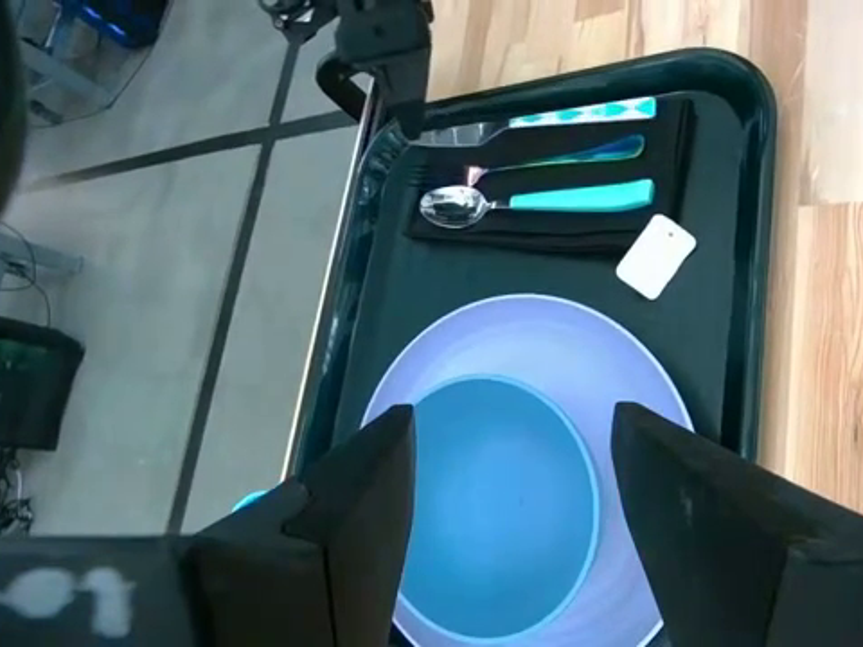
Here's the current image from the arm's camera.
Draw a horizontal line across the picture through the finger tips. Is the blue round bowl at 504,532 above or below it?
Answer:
In the picture, the blue round bowl at 504,532 is below the finger tips.
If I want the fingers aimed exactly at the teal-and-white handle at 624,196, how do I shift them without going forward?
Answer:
Translate 0.101 m to the right and 0.003 m up.
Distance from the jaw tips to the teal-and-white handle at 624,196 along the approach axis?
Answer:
Roughly 0.323 m ahead of the tips.
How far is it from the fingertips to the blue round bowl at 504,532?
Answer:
0.295 m in a straight line.
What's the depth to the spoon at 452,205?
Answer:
Its depth is about 0.496 m.
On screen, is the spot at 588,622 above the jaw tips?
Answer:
No.
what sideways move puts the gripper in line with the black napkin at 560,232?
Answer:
I'd say 0.059 m to the right.
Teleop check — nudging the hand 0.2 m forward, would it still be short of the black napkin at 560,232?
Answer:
yes
